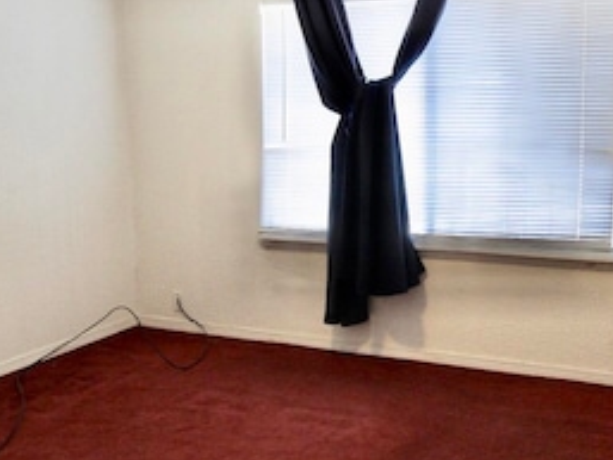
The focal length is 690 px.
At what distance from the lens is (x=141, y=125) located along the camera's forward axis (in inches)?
175

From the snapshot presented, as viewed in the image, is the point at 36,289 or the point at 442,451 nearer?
the point at 442,451

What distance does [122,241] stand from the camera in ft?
14.9

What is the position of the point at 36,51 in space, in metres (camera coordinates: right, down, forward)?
(-1.41, -0.97, 3.90)

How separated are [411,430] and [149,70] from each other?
105 inches

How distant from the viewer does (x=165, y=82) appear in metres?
4.30

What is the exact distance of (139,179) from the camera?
4.53m

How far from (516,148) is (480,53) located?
1.65ft

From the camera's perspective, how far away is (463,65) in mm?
3318

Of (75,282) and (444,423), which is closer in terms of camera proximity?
(444,423)

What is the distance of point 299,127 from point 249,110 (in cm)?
35

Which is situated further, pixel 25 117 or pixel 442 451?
pixel 25 117

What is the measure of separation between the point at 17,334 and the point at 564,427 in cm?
282

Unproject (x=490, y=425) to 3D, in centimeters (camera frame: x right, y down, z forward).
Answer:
(79, 82, 293)

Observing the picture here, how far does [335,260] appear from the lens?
12.0 ft

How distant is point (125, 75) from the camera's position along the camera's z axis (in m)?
4.41

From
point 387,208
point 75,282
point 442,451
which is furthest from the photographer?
point 75,282

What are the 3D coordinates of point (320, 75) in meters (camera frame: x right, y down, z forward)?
(0.09, -0.82, 3.60)

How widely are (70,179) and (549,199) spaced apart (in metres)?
2.67

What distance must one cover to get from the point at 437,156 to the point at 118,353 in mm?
2136

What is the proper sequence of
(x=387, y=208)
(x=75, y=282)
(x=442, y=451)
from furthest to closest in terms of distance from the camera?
(x=75, y=282), (x=387, y=208), (x=442, y=451)

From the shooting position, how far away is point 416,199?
3549 mm

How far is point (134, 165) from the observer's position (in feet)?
14.9
